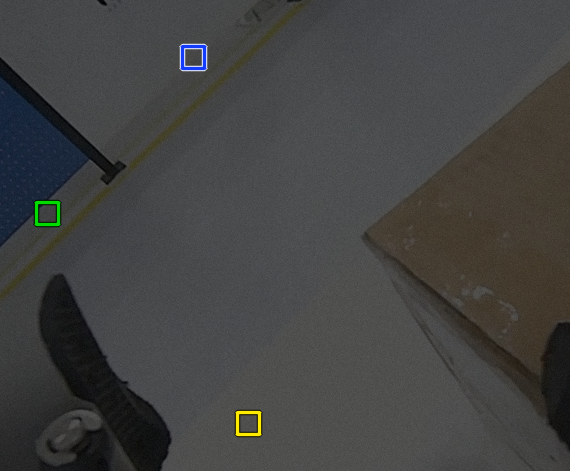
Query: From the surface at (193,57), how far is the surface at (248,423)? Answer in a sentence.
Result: Between the surface at (193,57) and the surface at (248,423), the distance is 2.67 m.
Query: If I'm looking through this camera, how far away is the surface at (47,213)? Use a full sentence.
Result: The camera's distance to the surface at (47,213) comes out to 2.70 m.
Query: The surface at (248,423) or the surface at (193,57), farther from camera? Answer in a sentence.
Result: Out of the surface at (248,423) and the surface at (193,57), the one further from the camera is the surface at (193,57).
